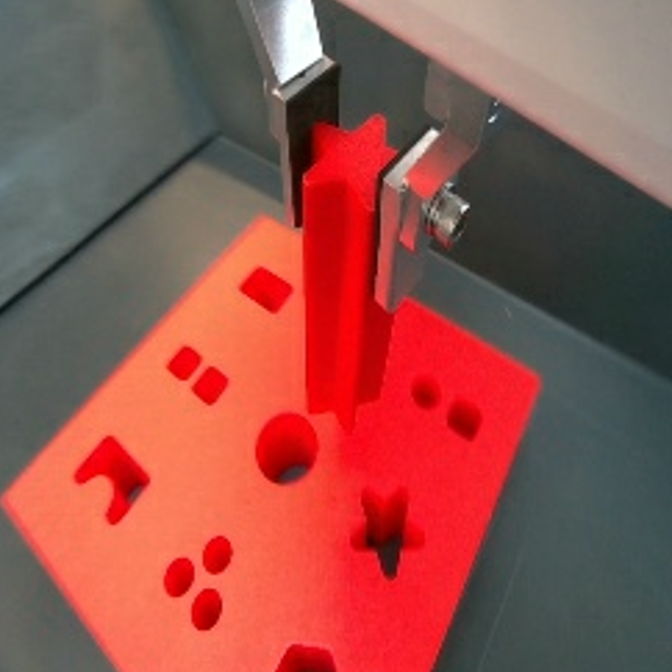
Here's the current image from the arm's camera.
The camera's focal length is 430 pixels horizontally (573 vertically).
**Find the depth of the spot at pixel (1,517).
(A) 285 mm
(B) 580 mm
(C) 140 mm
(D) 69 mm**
A

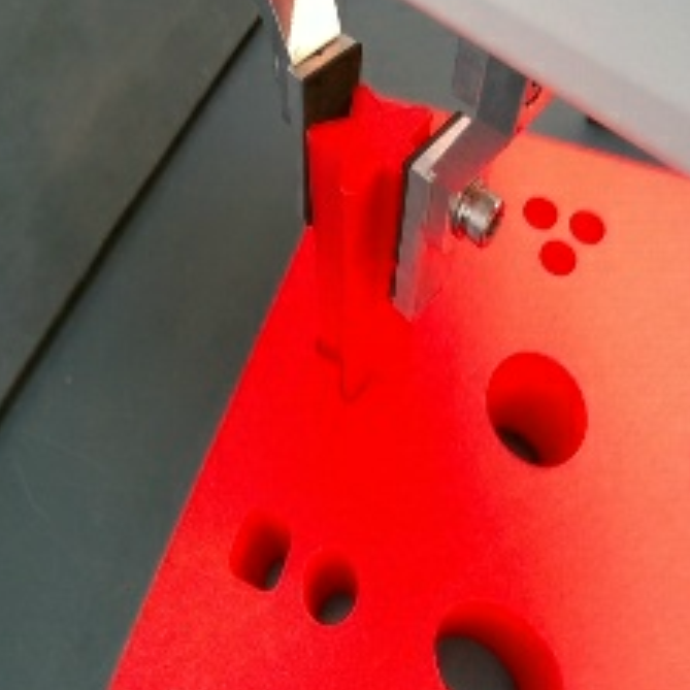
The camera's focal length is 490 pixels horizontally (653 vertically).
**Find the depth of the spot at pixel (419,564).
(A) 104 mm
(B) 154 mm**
B

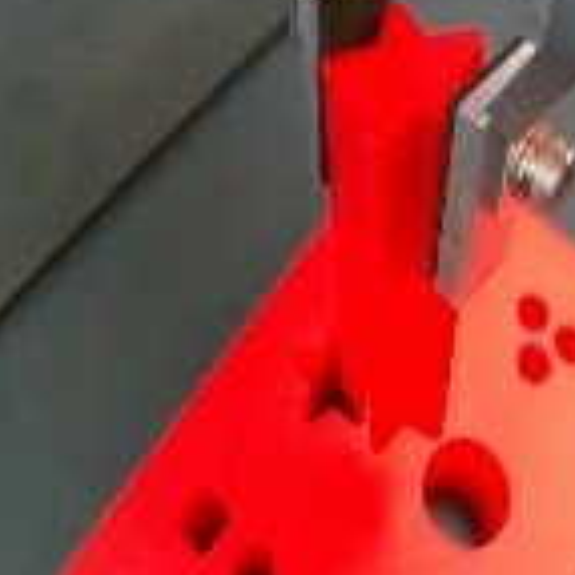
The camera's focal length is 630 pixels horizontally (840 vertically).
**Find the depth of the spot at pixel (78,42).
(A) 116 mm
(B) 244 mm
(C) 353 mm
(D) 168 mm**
C

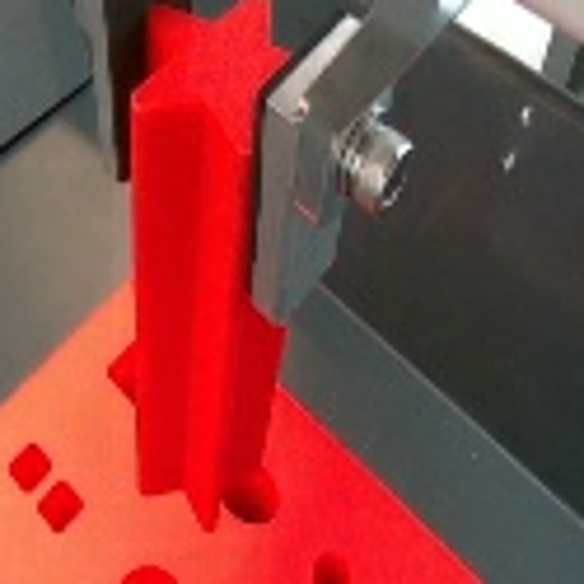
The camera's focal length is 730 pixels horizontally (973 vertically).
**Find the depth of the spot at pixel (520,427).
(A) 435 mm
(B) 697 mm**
A

